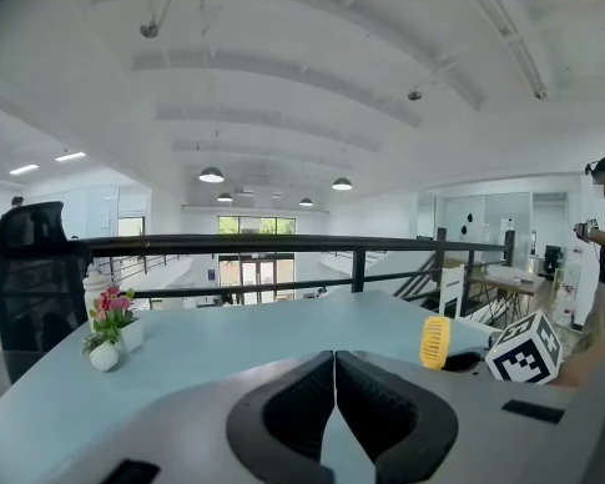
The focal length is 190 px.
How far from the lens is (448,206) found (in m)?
4.370

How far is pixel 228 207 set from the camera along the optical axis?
6.084m

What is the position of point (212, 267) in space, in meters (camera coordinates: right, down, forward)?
(-3.355, 0.901, 6.783)

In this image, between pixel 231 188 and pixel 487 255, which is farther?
pixel 231 188

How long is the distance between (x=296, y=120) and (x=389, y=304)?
4.406m

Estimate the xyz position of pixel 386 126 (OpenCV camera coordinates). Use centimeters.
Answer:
(181.2, -268.7, 372.8)

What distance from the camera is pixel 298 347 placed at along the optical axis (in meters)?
0.419

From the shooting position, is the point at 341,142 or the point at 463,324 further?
the point at 341,142

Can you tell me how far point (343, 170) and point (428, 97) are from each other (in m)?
3.517

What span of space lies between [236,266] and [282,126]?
5.010 meters

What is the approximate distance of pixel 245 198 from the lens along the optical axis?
20.431ft

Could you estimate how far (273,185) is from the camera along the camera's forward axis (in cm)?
628.3

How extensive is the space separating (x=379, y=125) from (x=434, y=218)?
2846 mm

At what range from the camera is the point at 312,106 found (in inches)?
134.30

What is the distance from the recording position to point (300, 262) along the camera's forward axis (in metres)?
7.019

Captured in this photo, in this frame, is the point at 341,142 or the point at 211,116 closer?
the point at 211,116

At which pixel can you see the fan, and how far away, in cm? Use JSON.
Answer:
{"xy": [434, 343], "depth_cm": 21.7}

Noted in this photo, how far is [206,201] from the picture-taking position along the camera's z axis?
19.787 ft
